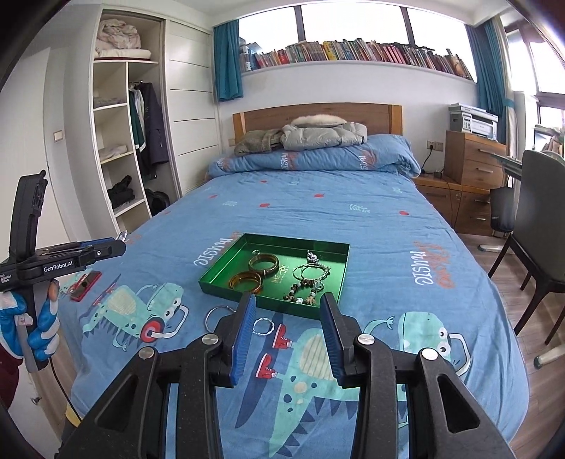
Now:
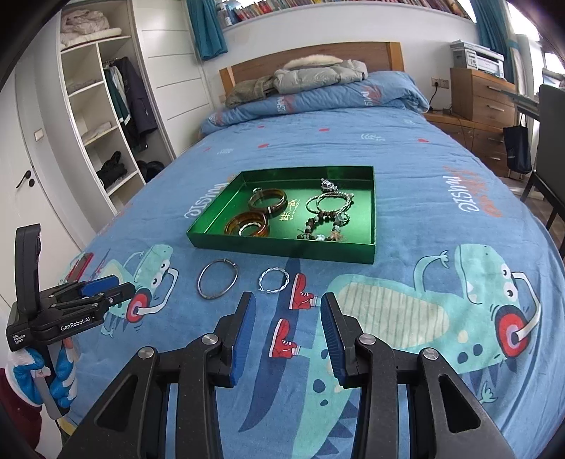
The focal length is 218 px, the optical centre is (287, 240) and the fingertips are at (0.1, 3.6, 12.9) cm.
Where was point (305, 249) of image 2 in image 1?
[288, 307]
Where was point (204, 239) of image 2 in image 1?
[212, 288]
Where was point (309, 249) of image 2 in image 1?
[291, 307]
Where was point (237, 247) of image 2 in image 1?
[237, 298]
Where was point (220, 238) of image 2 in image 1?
[225, 290]
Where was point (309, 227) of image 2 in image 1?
[292, 291]
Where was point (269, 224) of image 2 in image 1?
[263, 284]
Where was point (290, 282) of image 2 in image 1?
[274, 329]
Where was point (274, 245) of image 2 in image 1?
[265, 301]
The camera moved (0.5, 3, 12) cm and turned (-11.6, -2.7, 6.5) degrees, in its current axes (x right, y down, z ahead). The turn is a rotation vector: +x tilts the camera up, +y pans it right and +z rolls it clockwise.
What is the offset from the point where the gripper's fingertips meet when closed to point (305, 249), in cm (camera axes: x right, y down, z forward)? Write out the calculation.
In image 1: (288, 307)
Lens distortion: too large to triangulate
Depth by eye: about 28.3 cm
Right of the camera = (x - centre x) * depth / focal length = (305 - 287) * 28.3 / 218 = 2.3 cm
Down from the camera = (y - centre y) * depth / focal length = (249 - 240) * 28.3 / 218 = 1.2 cm
Offset = (right, down, depth) - fingertips = (2.3, 1.2, 28.3) - (0.1, 3.6, 12.9) = (2.2, -2.4, 15.4) cm
Between the fingers? no
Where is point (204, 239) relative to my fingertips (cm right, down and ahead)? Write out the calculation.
In image 1: (212, 288)
Lens distortion: small
With the camera's turn undone = (212, 288) rotated by (11.6, 2.7, -6.5) degrees = (228, 250)
Parallax in x = 228 - 204 = 24 px
Pixels from centre = 228 - 287 = -59 px
Depth = (focal length * move right - pixels from centre * move ahead) / parallax = (218 * 0.5 - (-59) * 12) / 24 = (109 - (-708)) / 24 = 817 / 24 = 34.0 cm
Right of the camera: about -13.7 cm
Down from the camera: about -0.2 cm
Offset = (right, down, depth) - fingertips = (-13.7, -0.2, 34.0) - (0.1, 3.6, 12.9) = (-13.8, -3.8, 21.1) cm
Between the fingers? no
